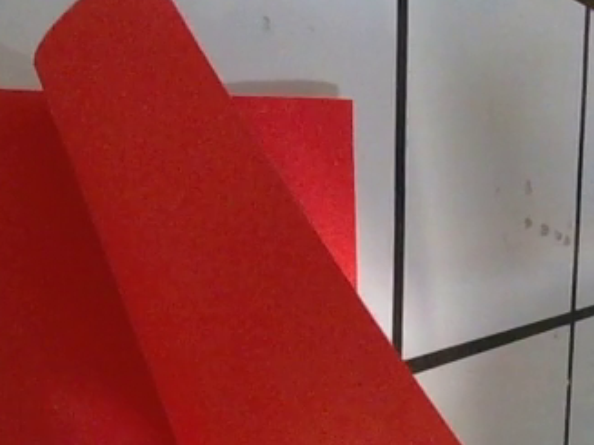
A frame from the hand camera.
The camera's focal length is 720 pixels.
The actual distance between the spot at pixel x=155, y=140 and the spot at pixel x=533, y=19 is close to 143 mm.
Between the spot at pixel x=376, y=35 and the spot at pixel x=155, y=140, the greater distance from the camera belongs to the spot at pixel x=376, y=35.
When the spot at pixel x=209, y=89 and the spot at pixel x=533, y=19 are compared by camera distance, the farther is the spot at pixel x=533, y=19.
